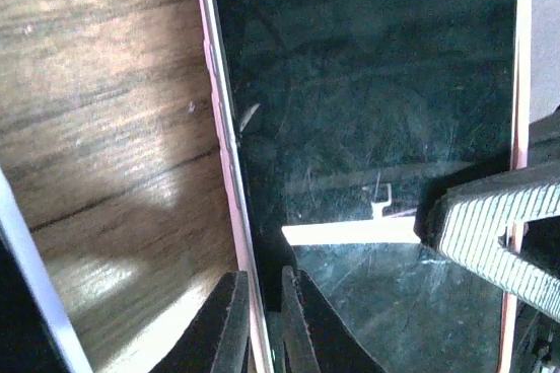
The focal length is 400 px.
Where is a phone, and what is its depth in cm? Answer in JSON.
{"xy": [367, 25], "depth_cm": 9.3}
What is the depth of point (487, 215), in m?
0.094
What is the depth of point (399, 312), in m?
0.108
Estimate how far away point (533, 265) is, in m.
0.097
